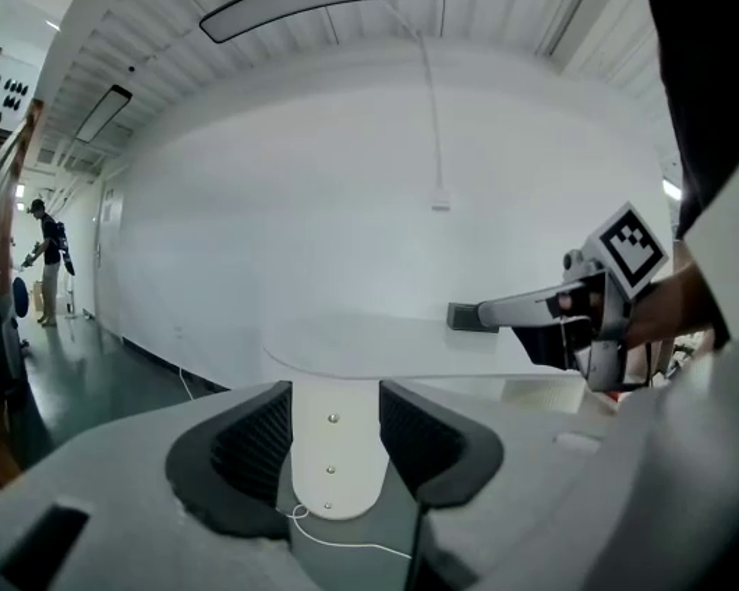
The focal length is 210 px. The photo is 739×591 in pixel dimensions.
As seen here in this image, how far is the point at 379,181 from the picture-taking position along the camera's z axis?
99.7 cm

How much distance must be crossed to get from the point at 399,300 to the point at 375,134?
0.905 metres

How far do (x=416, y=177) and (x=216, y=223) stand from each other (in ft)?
4.204

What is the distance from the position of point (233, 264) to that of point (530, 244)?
169.8 cm

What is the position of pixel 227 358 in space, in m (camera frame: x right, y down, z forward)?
(-0.964, 0.459, 1.236)

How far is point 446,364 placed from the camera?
544 mm

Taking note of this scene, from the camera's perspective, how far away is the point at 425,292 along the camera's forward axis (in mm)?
1030

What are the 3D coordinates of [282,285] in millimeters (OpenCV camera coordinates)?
(-491, -57, 1118)

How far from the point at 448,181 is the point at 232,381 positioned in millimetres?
1836

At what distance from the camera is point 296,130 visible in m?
1.012

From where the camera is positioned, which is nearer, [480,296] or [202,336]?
[480,296]

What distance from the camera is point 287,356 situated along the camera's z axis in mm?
497

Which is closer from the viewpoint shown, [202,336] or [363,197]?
[363,197]

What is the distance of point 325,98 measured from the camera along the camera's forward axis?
968 millimetres

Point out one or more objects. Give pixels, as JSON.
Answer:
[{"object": "rounded white table leg", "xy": [333, 457]}]

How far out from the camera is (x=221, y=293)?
46.67 inches

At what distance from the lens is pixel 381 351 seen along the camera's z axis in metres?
0.591
